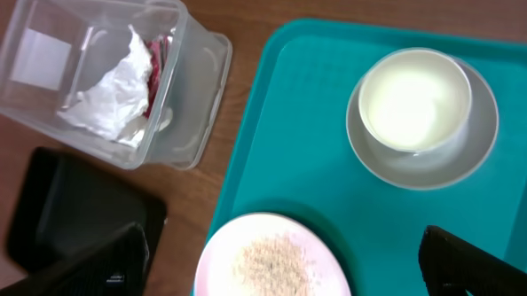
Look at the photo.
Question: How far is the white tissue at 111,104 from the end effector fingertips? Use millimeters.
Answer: Distance is 383 mm.

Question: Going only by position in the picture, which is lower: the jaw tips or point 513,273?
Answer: In the picture, point 513,273 appears lower than the jaw tips.

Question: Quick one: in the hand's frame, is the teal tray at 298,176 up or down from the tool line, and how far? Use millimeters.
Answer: It's 108 mm down in the gripper's frame.

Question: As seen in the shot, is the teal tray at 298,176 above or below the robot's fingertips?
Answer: In the shot, the teal tray at 298,176 is above the robot's fingertips.

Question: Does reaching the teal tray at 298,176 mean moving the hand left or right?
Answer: Right, that's it.

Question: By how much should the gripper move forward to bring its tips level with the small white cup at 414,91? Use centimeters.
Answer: It's 13.5 cm.

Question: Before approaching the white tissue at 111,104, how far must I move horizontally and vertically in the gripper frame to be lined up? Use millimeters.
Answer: Shift 234 mm left and 52 mm down.

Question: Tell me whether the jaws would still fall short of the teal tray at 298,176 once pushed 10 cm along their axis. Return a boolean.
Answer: true

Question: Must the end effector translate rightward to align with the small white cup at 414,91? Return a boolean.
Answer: true

